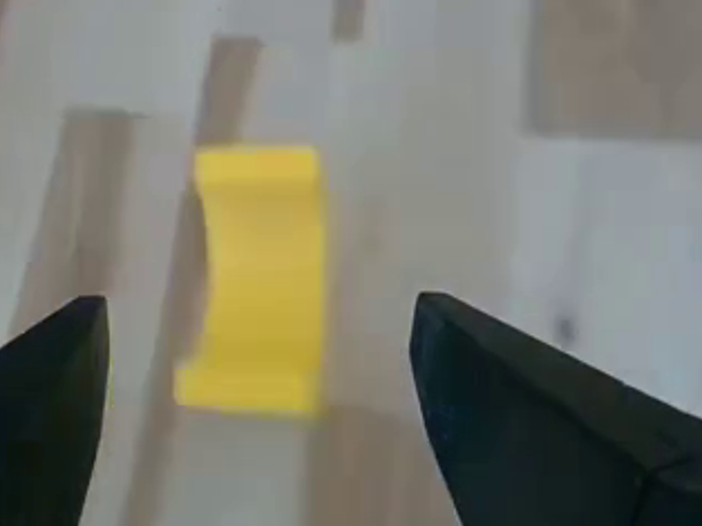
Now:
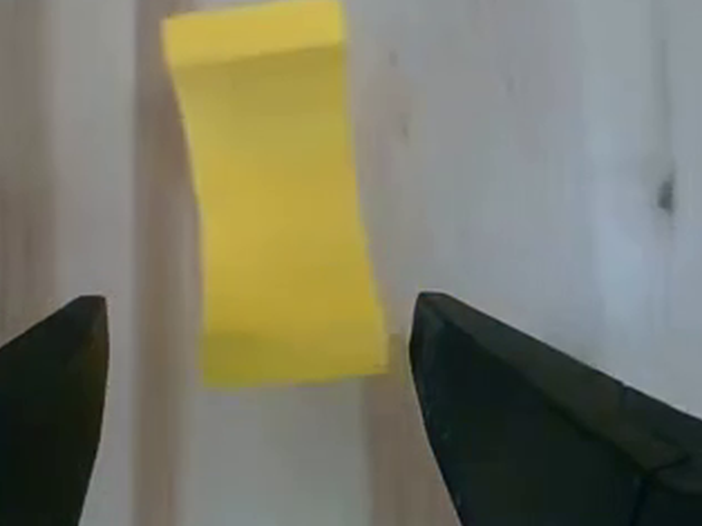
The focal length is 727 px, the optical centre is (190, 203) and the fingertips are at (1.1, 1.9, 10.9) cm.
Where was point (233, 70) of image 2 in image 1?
[242, 190]
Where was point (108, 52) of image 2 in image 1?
[168, 163]
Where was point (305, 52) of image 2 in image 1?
[290, 184]
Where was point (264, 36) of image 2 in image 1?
[262, 168]
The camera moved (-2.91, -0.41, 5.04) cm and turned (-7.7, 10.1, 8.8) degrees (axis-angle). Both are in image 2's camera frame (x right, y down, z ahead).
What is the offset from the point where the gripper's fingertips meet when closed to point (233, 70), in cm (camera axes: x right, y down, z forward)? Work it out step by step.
In image 1: (242, 190)
Lens distortion: small
Corrected for the turn = (242, 190) rotated by (7.7, -10.1, -8.8) degrees = (103, 93)
Parallax in x = 103 - 233 = -130 px
Pixels from centre = 103 - 190 = -87 px
Depth = (focal length · move right - pixels from centre · move ahead) / parallax = (727 · (-2.91) - (-87) · 5.04) / (-130) = (-2115.57 - (-438.48)) / (-130) = -1677.09 / (-130) = 12.9 cm
Right of the camera = (x - centre x) · depth / focal length = (233 - 190) · 12.9 / 727 = 0.8 cm
Down from the camera = (y - centre y) · depth / focal length = (70 - 203) · 12.9 / 727 = -2.4 cm
Offset = (right, down, depth) - fingertips = (0.8, -2.4, 12.9) - (1.1, 1.9, 10.9) = (-0.3, -4.3, 2.0) cm
Is that point where the fingertips would close? no
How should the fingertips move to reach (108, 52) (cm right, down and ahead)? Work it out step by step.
In image 1: (168, 163)
Lens distortion: small
Corrected for the turn = (168, 163) rotated by (7.7, -10.1, -8.8) degrees = (23, 76)
Parallax in x = 23 - 108 = -85 px
Pixels from centre = 23 - 190 = -167 px
Depth = (focal length · move right - pixels from centre · move ahead) / parallax = (727 · (-2.91) - (-167) · 5.04) / (-85) = (-2115.57 - (-841.68)) / (-85) = -1273.89 / (-85) = 15.0 cm
Right of the camera = (x - centre x) · depth / focal length = (108 - 190) · 15.0 / 727 = -1.7 cm
Down from the camera = (y - centre y) · depth / focal length = (52 - 203) · 15.0 / 727 = -3.1 cm
Offset = (right, down, depth) - fingertips = (-1.7, -3.1, 15.0) - (1.1, 1.9, 10.9) = (-2.8, -5.0, 4.1) cm
Is that point where the fingertips would close? no
